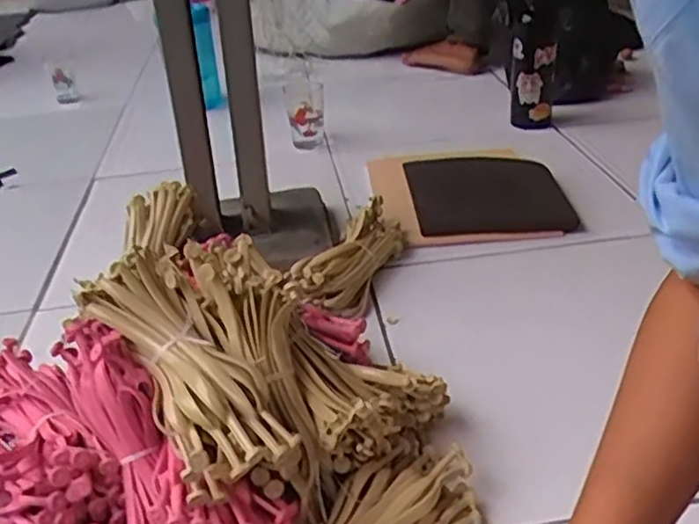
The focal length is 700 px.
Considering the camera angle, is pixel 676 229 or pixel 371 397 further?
pixel 371 397

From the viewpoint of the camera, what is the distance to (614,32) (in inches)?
51.85

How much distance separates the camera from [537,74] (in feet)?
3.697

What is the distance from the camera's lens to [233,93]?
0.758m

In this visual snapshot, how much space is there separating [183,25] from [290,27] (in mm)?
882

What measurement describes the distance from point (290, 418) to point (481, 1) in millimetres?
1161

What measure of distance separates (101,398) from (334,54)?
1192 millimetres

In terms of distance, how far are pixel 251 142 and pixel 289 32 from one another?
85.3 centimetres

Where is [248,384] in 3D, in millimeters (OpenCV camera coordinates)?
(-69, 84, 480)

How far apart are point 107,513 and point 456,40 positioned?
120.1 cm

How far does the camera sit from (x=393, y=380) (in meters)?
0.563

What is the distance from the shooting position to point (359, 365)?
1.856ft

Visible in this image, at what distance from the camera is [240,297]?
1.680ft

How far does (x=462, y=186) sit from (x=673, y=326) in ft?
2.125

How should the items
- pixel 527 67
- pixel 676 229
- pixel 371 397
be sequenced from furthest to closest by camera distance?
pixel 527 67, pixel 371 397, pixel 676 229

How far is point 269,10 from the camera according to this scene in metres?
1.554

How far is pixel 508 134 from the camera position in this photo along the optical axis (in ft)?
4.646

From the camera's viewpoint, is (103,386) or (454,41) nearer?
(103,386)

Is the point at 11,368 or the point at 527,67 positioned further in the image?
the point at 527,67

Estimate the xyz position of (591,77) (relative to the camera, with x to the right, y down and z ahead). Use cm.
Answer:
(44.3, -33.8, 129.2)

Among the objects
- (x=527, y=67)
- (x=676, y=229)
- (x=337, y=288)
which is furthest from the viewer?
(x=527, y=67)

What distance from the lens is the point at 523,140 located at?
145.9cm

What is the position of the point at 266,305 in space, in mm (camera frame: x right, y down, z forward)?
(-60, 32, 512)
